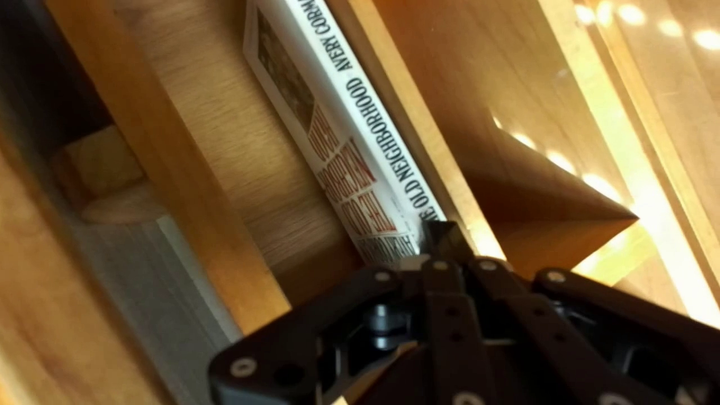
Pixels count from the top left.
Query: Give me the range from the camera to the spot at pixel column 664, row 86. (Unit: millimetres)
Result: Around 319 millimetres
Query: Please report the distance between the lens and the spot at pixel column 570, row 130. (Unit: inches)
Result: Around 8.2 inches
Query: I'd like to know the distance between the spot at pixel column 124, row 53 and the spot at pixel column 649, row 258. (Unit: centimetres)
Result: Around 24.4 centimetres
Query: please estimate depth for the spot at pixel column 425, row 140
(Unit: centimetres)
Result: Around 16.7 centimetres
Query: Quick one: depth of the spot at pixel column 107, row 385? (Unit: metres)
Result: Around 0.079 metres
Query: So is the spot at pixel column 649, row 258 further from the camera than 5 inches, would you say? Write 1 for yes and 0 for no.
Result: 1
